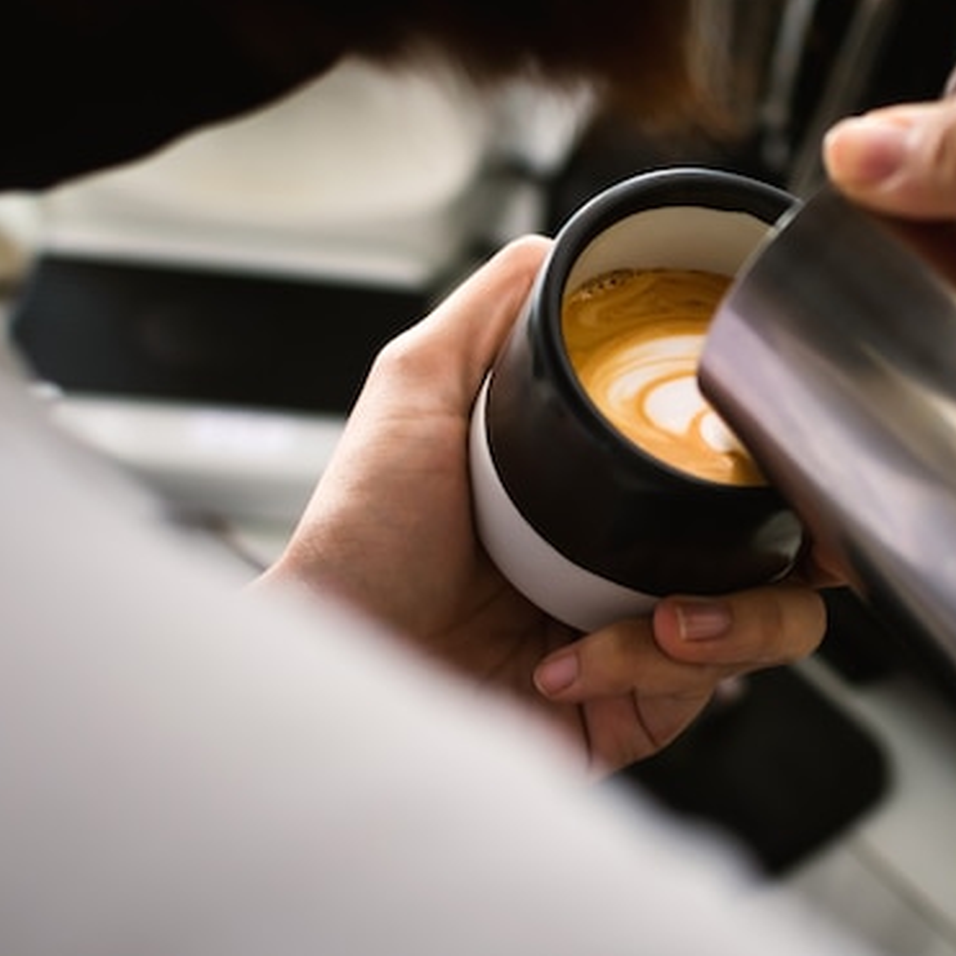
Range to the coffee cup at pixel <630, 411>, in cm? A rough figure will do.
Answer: 55 cm
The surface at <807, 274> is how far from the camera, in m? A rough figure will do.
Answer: 0.49 m
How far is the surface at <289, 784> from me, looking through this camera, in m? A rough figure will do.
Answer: 0.35 m
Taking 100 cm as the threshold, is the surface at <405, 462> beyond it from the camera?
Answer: nope
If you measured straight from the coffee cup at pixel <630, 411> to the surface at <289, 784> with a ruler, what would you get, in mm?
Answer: 208 mm
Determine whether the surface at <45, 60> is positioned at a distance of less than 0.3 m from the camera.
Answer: nope
